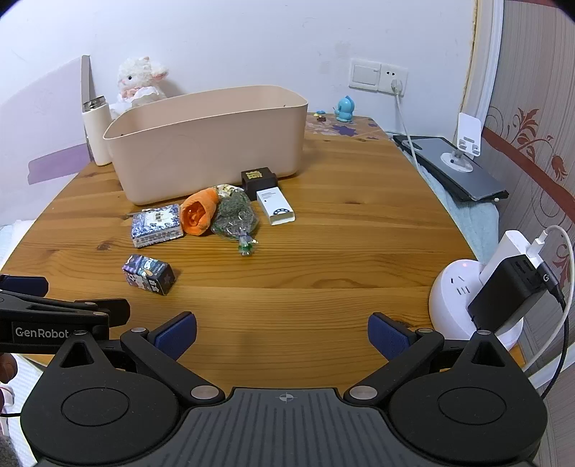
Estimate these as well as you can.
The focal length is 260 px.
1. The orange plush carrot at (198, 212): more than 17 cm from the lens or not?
Yep
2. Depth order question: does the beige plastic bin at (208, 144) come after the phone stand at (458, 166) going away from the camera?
Nope
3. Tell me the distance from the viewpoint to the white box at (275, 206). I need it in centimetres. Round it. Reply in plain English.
The z-distance from the camera to the white box at (275, 206) is 33 cm.
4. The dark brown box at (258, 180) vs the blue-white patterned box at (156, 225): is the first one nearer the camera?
Nope
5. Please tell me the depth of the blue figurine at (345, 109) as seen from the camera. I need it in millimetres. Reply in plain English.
The camera is separated from the blue figurine at (345, 109) by 616 mm.
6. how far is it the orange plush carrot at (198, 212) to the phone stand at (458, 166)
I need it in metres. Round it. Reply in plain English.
In the real scene, the orange plush carrot at (198, 212) and the phone stand at (458, 166) are separated by 0.64 m, point to point.
